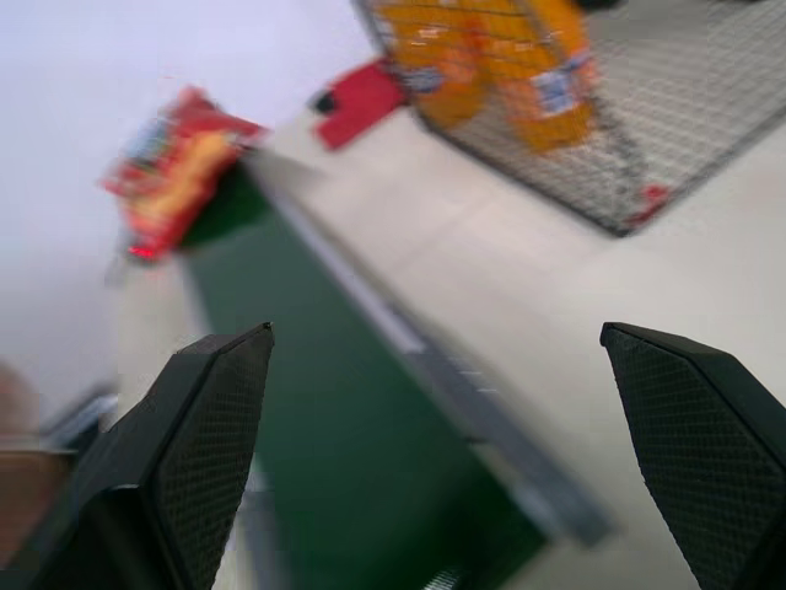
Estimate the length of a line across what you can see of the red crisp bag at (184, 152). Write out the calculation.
Physical span ~ 14.0 cm
Opposite edges: (129, 226), (217, 109)
Apparent span = sqrt((217 - 129)**2 + (226 - 109)**2) = 146 px
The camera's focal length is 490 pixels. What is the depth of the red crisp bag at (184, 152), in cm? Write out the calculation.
Depth = focal length * physical span / apparent span = 490 * 14.0 / 146 = 47.0 cm
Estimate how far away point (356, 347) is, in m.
0.22
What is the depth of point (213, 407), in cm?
7.1
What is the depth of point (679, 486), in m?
0.08
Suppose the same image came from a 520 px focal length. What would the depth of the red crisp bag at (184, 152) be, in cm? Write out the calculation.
Depth = focal length * physical span / apparent span = 520 * 14.0 / 146 = 49.9 cm
